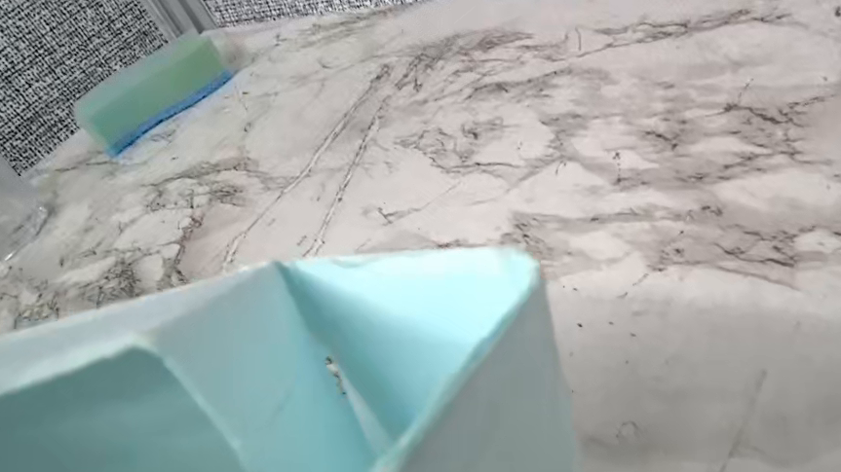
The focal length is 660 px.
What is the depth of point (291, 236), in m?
0.326
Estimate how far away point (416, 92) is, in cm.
38.6
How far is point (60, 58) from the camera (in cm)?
62.5
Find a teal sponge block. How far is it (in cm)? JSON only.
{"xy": [173, 79], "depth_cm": 49.4}
